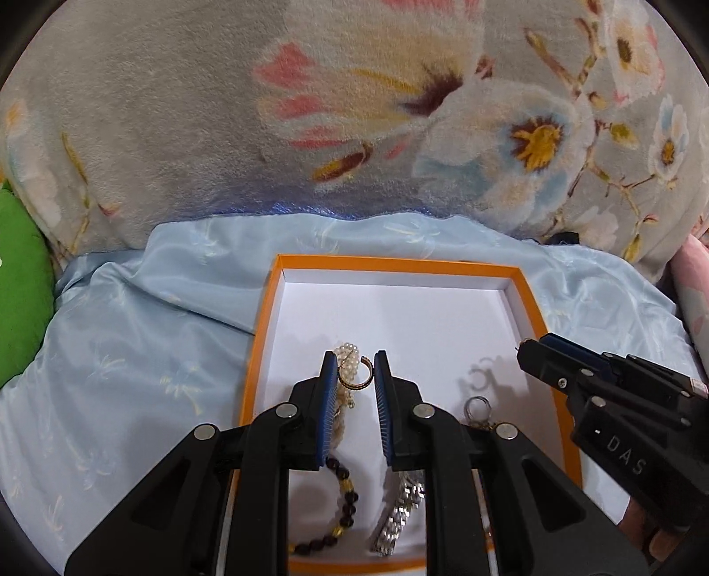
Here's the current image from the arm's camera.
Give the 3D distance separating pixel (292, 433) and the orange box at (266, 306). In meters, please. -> 0.115 meters.
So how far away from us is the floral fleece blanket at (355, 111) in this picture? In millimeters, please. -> 182 millimeters.
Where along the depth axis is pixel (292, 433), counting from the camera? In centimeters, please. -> 7.2 centimeters.
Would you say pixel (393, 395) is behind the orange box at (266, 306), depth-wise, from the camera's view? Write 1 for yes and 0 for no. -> 0
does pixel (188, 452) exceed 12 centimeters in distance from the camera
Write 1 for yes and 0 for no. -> 0
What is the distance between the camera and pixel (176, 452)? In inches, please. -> 2.1 inches.
